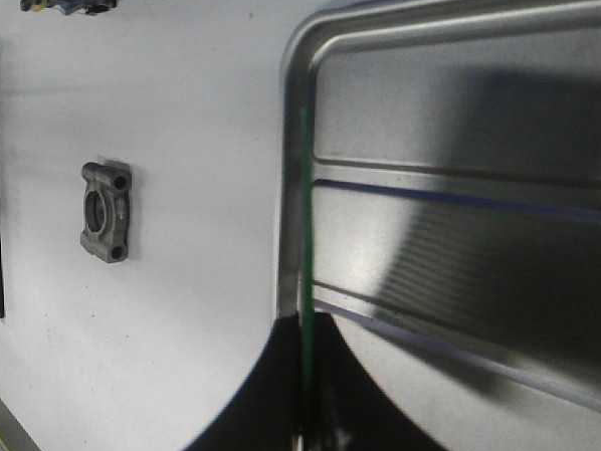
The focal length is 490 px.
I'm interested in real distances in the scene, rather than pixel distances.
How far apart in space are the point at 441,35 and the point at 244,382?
0.108m

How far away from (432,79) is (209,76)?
111mm

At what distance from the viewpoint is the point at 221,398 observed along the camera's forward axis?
0.234 m

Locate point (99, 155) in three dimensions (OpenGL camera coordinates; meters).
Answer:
(-0.121, 0.043, -0.299)

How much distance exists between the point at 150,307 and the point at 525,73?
22.0 cm

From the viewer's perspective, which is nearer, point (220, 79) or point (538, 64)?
point (538, 64)

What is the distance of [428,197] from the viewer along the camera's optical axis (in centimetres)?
14.5

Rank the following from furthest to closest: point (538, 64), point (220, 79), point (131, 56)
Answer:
1. point (131, 56)
2. point (220, 79)
3. point (538, 64)

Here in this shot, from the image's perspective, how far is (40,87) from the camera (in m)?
0.355

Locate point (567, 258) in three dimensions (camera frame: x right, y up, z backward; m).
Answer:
(0.064, -0.008, -0.121)

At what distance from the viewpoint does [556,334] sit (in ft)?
0.409

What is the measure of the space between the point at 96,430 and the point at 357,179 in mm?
288

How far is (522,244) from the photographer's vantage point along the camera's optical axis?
0.128m

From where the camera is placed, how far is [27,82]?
374mm

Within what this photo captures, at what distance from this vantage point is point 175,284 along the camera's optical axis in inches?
9.98

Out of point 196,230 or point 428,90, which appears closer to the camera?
point 428,90

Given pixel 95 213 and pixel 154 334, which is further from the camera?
pixel 95 213

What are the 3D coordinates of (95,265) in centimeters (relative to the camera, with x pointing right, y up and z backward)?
(-13.1, -2.6, -31.9)

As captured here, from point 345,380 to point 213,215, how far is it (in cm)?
15.1

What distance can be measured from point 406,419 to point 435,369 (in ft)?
0.262

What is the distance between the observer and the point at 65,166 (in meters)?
0.337

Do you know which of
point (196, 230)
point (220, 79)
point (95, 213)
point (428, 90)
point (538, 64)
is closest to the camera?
point (538, 64)

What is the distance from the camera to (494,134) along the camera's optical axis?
0.131 m
